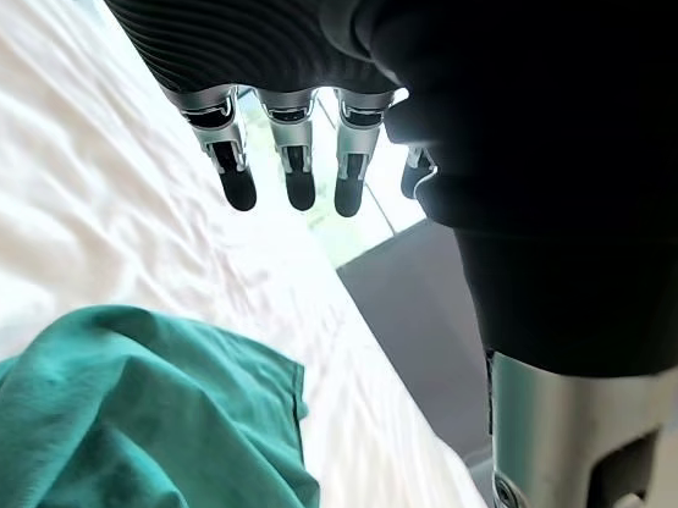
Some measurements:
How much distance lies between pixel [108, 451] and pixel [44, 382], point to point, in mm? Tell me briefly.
Straight line: 34 millimetres.
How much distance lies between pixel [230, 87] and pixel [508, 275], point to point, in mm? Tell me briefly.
Straight line: 83 millimetres.
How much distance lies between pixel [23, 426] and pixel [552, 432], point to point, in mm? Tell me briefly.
Straight line: 147 millimetres.
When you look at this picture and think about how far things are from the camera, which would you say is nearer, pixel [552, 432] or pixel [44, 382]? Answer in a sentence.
That would be pixel [552, 432].
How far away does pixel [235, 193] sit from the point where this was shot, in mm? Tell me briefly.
Estimated at 165 millimetres.
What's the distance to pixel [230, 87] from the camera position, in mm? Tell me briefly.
Somewhere near 99 millimetres.
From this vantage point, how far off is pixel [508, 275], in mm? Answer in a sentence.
The depth is 62 millimetres.
